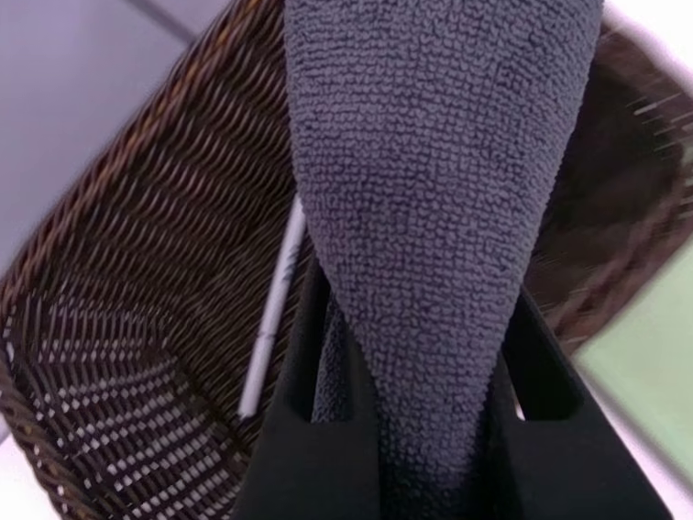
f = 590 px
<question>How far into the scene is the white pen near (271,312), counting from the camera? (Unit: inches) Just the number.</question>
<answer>13.4</answer>
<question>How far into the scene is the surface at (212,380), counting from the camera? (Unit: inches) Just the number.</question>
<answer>13.7</answer>
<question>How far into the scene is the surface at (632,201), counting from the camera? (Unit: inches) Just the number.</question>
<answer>8.7</answer>
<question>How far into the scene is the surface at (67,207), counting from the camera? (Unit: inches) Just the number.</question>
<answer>10.7</answer>
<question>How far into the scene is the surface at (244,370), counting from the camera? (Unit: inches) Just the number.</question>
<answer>13.5</answer>
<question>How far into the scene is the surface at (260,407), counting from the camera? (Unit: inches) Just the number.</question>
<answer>13.3</answer>
